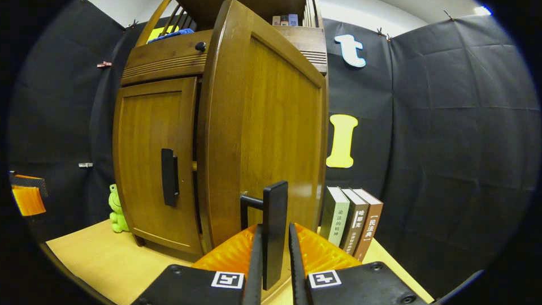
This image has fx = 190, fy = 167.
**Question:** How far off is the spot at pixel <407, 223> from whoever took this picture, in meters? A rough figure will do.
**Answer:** approximately 0.74 meters

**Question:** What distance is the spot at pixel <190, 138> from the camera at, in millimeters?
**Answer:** approximately 374 millimeters

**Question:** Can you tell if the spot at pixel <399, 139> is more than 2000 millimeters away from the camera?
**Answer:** no

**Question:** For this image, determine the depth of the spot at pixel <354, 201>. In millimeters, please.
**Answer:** approximately 448 millimeters

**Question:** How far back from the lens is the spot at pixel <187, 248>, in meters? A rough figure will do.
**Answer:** approximately 0.41 meters

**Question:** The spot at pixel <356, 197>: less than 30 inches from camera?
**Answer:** yes

